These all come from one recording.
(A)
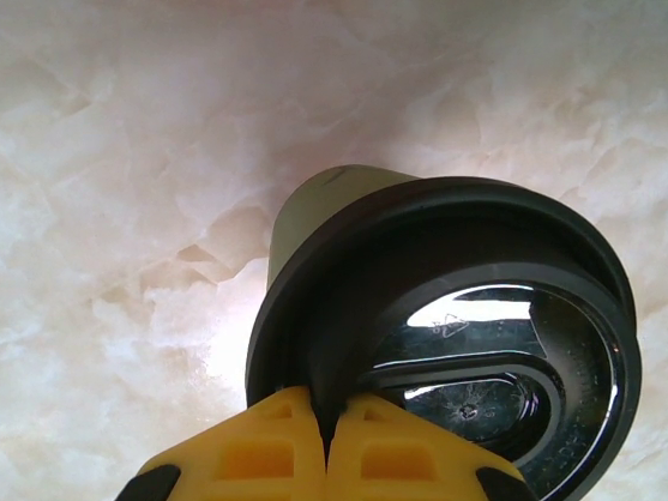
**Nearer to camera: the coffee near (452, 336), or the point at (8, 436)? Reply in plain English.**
Between the coffee near (452, 336) and the point at (8, 436), the one more in the foreground is the coffee near (452, 336).

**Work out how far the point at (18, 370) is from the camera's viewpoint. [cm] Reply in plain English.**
In camera coordinates, the point at (18, 370) has a depth of 19.6cm.

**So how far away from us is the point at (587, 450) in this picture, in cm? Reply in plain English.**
The depth at the point at (587, 450) is 10.7cm.

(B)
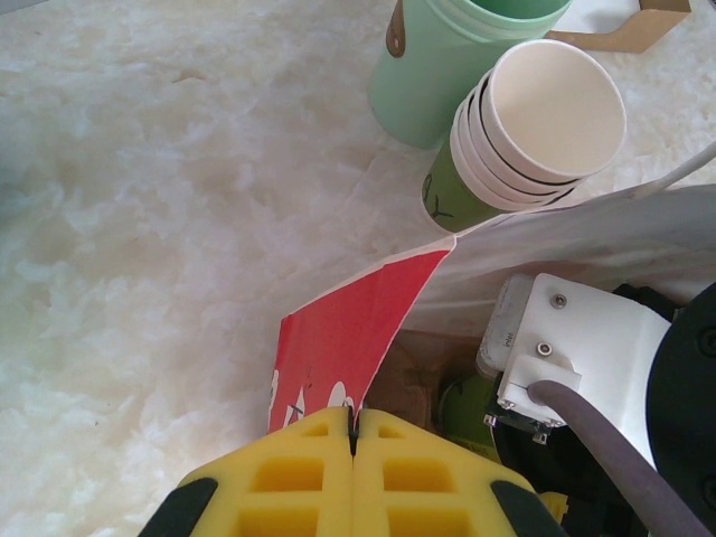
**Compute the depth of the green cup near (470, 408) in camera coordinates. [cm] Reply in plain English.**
The camera is separated from the green cup near (470, 408) by 28.4cm.

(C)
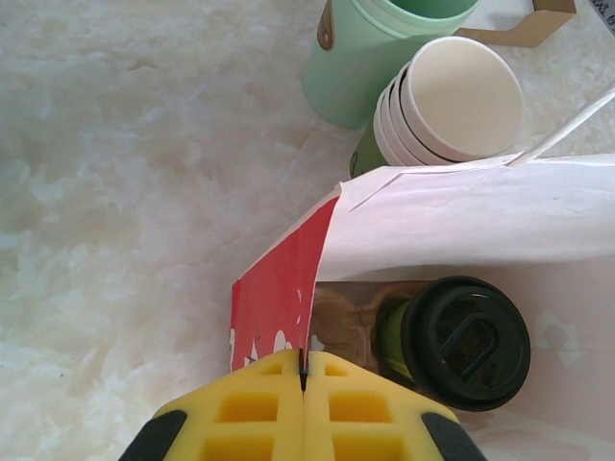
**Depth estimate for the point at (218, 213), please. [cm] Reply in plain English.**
The distance from the camera to the point at (218, 213) is 35.5cm.

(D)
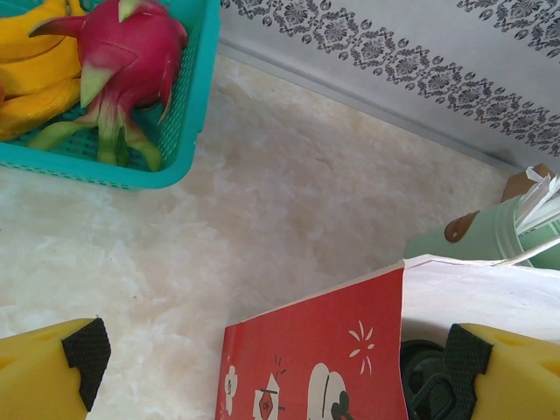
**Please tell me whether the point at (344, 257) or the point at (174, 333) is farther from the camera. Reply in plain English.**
Of the point at (344, 257) and the point at (174, 333), the camera is farther from the point at (344, 257).

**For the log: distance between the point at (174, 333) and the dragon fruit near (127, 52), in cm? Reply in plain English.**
The direct distance between the point at (174, 333) and the dragon fruit near (127, 52) works out to 26.7cm.

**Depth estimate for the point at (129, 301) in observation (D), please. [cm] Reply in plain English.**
From the lens, the point at (129, 301) in observation (D) is about 32.9cm away.

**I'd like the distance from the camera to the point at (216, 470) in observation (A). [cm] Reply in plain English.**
The distance between the lens and the point at (216, 470) in observation (A) is 6.4cm.

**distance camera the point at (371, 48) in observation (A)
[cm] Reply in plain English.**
Seen from the camera, the point at (371, 48) in observation (A) lies at a depth of 18.1cm.

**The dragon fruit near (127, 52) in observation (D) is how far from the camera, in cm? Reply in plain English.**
The dragon fruit near (127, 52) in observation (D) sits 31.0cm from the camera.

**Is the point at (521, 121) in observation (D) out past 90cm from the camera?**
no

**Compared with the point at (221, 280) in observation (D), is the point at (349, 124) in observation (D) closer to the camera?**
no

